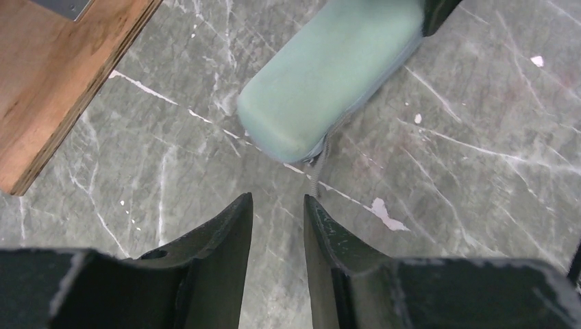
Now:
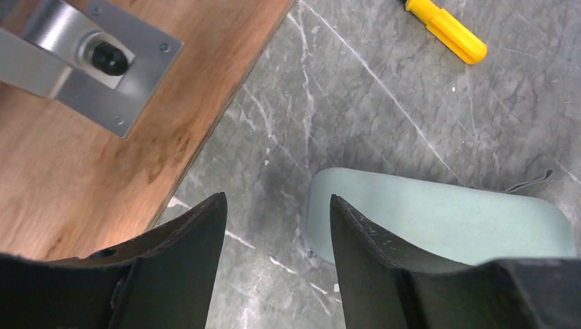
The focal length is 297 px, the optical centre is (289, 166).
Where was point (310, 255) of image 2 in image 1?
[225, 106]
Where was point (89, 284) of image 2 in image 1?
on the gripper
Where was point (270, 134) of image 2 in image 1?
[198, 14]
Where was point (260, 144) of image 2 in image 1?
[189, 22]
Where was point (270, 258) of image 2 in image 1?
[190, 110]
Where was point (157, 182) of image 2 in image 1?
[99, 52]
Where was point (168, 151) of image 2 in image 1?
[110, 29]
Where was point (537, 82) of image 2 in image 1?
out of view
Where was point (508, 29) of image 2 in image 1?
out of view
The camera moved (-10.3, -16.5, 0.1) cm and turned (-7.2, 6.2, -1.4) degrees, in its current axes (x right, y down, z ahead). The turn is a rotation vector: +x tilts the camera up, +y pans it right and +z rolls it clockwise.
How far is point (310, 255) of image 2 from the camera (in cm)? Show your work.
Same point in image 1: (225, 106)
Lens distortion: small
Without the rotation = (225, 106) rotated by (7.2, -6.2, 1.4) degrees = (190, 61)
Parallax in y = 61 − 255 = -194 px
Pixels from centre = 61 − 166 = -105 px
Depth = (focal length × move down − pixels from centre × move ahead) ÷ parallax = (297 × (-16.5) − (-105) × 0.1) ÷ (-194) = (-4900.5 − (-10.5)) ÷ (-194) = -4890 ÷ (-194) = 25.2 cm
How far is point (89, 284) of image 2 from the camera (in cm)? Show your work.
Same point in image 1: it moves with the camera, so can't triangulate
Depth by eye ≈ 4.8 cm
